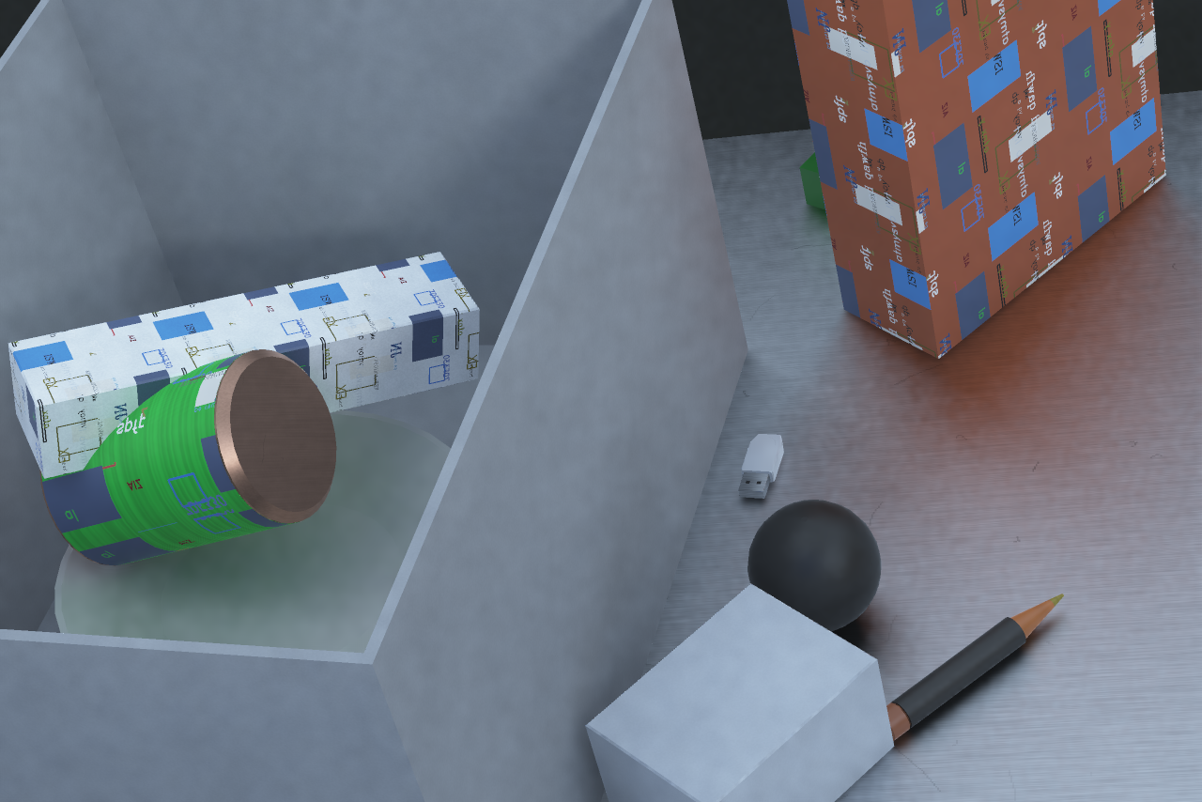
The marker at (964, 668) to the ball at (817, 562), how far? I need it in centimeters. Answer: 7.4 cm
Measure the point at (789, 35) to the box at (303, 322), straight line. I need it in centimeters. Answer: 71.5 cm
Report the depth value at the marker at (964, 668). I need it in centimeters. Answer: 108.9 cm
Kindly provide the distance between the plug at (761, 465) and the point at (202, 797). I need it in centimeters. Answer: 36.0 cm
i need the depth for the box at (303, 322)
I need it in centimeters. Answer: 113.8 cm
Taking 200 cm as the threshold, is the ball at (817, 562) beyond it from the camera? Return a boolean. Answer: false
